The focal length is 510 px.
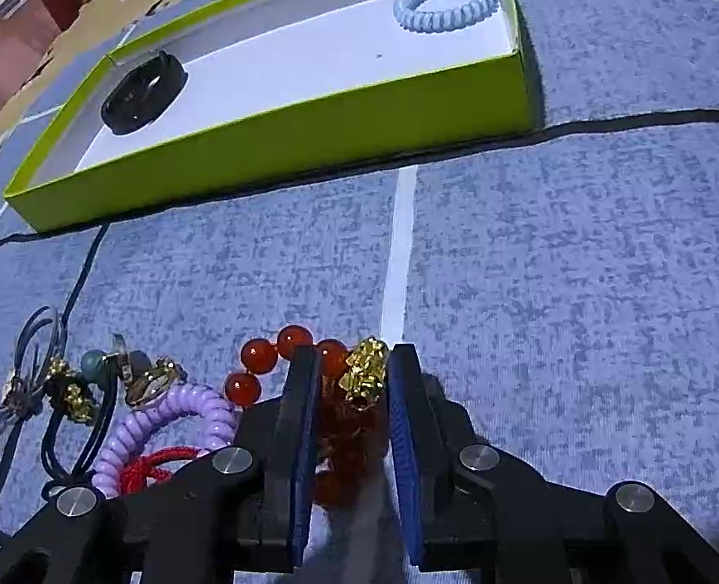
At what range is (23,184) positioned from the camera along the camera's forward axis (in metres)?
0.25

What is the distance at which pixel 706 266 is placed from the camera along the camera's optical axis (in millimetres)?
116

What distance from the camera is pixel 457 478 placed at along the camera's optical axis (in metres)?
0.08

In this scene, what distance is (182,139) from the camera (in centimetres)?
18.4

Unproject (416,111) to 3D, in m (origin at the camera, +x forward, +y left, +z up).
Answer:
(0.163, -0.019, 0.060)

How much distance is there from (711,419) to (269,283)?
14.1 cm

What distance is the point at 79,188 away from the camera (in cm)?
21.6

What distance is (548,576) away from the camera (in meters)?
0.06

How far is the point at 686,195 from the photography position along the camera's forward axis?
0.422ft

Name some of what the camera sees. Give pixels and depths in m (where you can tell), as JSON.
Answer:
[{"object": "red bead bracelet", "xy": [328, 407]}, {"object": "blue cover", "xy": [641, 299], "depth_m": 0.120}]

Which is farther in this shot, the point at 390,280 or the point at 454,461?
the point at 390,280

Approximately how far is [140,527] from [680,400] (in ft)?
0.38

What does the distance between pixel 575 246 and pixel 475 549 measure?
9.6 cm

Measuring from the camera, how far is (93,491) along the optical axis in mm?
67

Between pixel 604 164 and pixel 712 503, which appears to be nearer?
pixel 712 503

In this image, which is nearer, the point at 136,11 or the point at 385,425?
the point at 385,425

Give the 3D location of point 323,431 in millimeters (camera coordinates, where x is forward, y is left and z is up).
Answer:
(120, 8, -34)

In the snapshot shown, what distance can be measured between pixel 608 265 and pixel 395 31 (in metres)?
0.17
